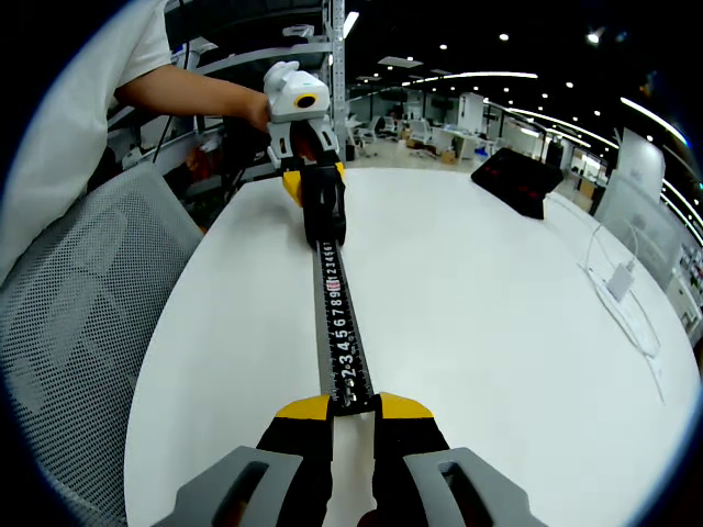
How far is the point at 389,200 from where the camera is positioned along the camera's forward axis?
1.248 feet

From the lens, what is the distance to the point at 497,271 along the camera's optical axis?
0.724 ft

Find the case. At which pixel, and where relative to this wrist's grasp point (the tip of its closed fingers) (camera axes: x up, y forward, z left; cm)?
(324, 210), offset (13.5, 11.3, 3.7)

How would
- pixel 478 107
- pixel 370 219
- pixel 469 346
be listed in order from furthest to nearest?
pixel 478 107
pixel 370 219
pixel 469 346

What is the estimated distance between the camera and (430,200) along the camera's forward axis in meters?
0.38

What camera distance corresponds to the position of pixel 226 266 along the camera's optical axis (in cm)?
24.4

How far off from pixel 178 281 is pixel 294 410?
0.24m

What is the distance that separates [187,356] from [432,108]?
6370 mm

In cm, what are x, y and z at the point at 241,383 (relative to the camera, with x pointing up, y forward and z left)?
(-7.1, 13.2, 7.8)

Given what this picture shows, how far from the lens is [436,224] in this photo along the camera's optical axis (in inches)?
12.08

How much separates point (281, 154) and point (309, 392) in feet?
0.91

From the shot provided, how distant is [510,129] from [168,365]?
644.7 centimetres

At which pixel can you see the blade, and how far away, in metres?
(337,342), 0.149 metres

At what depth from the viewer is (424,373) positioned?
14.1cm

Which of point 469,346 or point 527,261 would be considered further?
point 527,261

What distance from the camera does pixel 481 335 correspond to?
0.16 m

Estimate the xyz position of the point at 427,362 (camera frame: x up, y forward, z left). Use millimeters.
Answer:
(-58, 147, -50)

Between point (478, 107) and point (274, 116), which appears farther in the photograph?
point (478, 107)

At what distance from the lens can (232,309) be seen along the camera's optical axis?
188mm
